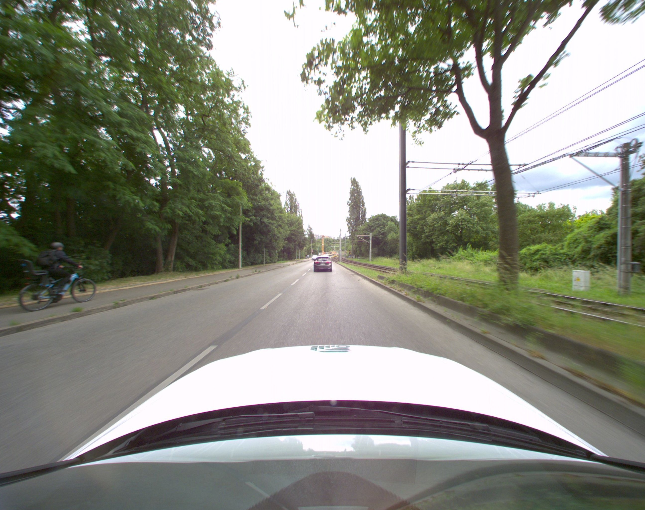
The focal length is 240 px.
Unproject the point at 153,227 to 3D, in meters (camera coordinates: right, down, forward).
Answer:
(-8.79, -1.31, 12.26)

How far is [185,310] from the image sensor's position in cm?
717

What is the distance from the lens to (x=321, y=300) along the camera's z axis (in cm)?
828

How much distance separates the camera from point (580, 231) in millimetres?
19657

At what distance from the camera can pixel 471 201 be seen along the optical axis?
33427 millimetres

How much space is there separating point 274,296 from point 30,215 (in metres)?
14.1

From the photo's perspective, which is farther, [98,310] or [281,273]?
[281,273]

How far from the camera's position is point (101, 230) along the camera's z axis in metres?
14.7

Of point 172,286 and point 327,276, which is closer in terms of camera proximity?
point 172,286

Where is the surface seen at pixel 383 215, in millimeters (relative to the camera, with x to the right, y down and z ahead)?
(15383, -10129, 65690)

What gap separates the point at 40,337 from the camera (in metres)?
4.87

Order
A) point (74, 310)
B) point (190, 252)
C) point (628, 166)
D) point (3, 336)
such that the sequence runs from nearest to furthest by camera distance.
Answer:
point (3, 336)
point (74, 310)
point (628, 166)
point (190, 252)

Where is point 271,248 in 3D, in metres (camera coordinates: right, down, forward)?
(-8.51, -0.83, 36.78)

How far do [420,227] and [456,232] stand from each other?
5470 millimetres

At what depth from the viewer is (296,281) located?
15320 millimetres

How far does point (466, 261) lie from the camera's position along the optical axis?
510cm

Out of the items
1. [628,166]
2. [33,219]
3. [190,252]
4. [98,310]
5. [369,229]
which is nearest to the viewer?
[98,310]

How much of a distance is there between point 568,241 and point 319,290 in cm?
2282

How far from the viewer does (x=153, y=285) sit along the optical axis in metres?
11.8

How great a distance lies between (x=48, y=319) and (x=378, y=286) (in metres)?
11.1

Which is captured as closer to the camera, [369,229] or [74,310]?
[74,310]

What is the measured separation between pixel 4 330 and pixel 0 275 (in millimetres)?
6680

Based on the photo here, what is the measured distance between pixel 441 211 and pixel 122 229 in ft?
142
